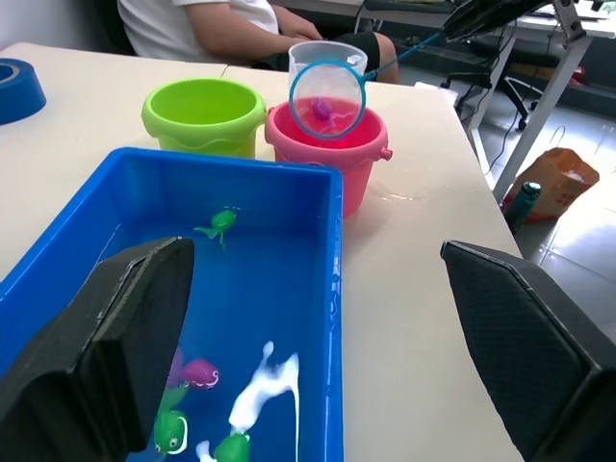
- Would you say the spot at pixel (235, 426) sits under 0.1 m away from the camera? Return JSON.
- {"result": false}
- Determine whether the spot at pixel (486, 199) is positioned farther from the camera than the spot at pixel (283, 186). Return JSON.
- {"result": true}
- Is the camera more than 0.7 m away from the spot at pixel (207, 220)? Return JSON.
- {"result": false}
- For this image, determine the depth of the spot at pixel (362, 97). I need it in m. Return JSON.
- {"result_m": 0.374}
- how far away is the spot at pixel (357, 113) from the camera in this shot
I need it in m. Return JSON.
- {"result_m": 0.376}
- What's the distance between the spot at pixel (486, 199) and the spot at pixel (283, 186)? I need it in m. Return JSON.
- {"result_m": 0.266}
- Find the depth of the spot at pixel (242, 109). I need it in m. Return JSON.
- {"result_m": 0.402}
